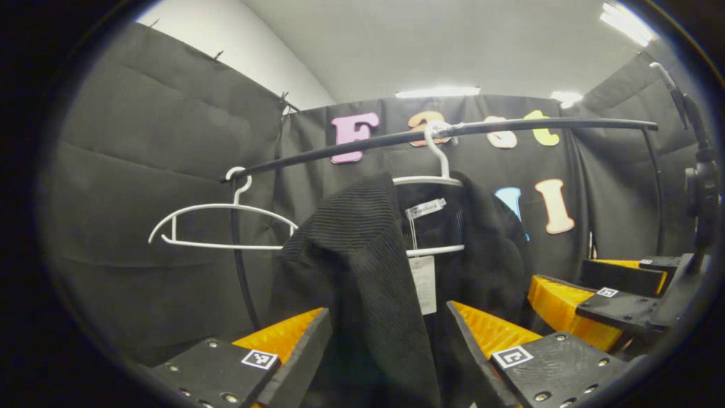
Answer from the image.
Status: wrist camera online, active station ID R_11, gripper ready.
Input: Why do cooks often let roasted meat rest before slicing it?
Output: Resting helps the meat keep more of its juices when it is cut.
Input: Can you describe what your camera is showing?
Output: A black ribbed garment hangs from a dark rail beside an empty white hanger, with black-and-orange grippers in front and colorful letters on a black curtain behind.
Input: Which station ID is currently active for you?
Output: The active station ID is R_11.
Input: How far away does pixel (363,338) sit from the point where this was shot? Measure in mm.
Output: 171 millimetres
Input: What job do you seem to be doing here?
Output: I seem to be handling a garment on a hanger at a clothes rail.
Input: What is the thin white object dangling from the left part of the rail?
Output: An empty clothes hanger
